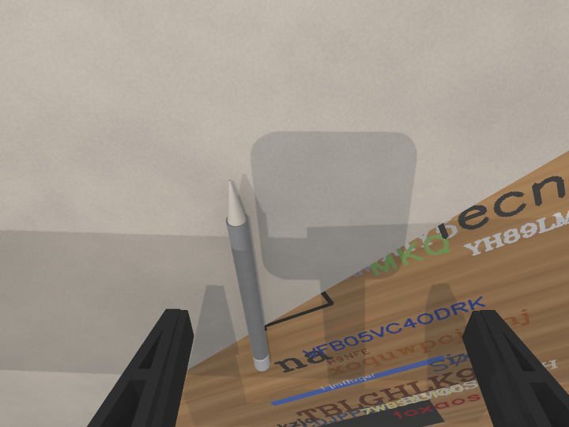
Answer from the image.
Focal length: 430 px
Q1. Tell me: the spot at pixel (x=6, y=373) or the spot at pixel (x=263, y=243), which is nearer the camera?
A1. the spot at pixel (x=263, y=243)

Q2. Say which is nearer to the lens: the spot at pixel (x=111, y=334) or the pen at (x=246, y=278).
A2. the pen at (x=246, y=278)

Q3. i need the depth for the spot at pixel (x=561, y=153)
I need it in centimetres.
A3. 13.6 cm

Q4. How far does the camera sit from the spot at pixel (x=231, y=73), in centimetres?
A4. 11.6 cm

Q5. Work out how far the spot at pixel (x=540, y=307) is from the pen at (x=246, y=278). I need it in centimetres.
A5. 13.4 cm

